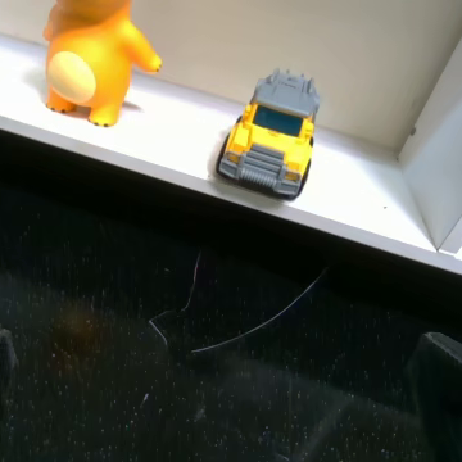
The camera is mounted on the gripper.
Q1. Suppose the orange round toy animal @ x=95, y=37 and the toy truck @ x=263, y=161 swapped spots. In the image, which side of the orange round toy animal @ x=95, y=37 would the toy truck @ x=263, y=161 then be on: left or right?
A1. left

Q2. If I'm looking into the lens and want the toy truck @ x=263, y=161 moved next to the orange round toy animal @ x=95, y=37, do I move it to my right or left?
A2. right

